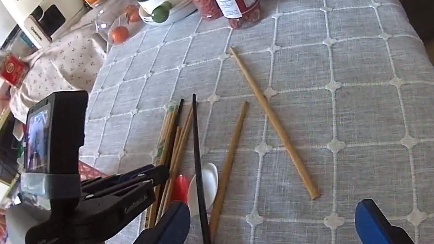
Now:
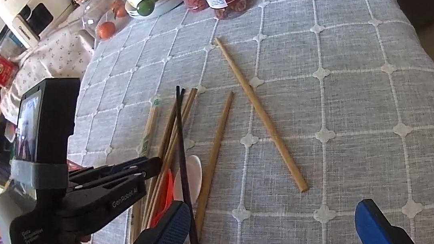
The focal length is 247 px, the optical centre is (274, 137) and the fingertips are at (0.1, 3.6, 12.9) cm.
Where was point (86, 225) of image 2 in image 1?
[100, 232]
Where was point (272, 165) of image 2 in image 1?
[285, 173]
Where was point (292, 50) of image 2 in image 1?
[305, 62]
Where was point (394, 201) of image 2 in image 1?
[400, 209]
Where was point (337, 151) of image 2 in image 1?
[347, 161]
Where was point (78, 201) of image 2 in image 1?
[90, 209]
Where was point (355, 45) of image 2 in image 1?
[366, 58]
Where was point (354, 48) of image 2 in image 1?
[365, 61]
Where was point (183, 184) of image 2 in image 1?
[198, 190]
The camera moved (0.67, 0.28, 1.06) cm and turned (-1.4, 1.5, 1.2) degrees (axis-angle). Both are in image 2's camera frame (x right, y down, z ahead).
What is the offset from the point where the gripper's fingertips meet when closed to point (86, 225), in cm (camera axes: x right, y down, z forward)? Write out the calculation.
In image 1: (100, 232)
Lens distortion: too large to triangulate
Depth by eye ≈ 11.4 cm
Right of the camera ≈ -11.7 cm
Down from the camera ≈ 5.5 cm
Offset = (right, down, depth) - fingertips = (-11.7, 5.5, 11.4) - (0.1, 3.6, 12.9) = (-11.8, 1.9, -1.5) cm
Would closing now pinch that exact spot? no
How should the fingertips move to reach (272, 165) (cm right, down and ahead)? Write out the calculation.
In image 1: (285, 173)
Lens distortion: small
Without the rotation = (285, 173) rotated by (1.4, -1.5, -1.2) degrees = (279, 167)
Disparity in x = 279 - 272 = 7 px, too small to triangulate
Depth by eye ≈ 21.9 cm
Right of the camera = (x - centre x) * depth / focal length = (272 - 274) * 21.9 / 247 = -0.2 cm
Down from the camera = (y - centre y) * depth / focal length = (165 - 137) * 21.9 / 247 = 2.5 cm
Offset = (right, down, depth) - fingertips = (-0.2, 2.5, 21.9) - (0.1, 3.6, 12.9) = (-0.3, -1.1, 9.0) cm
Would closing now pinch that exact spot? no
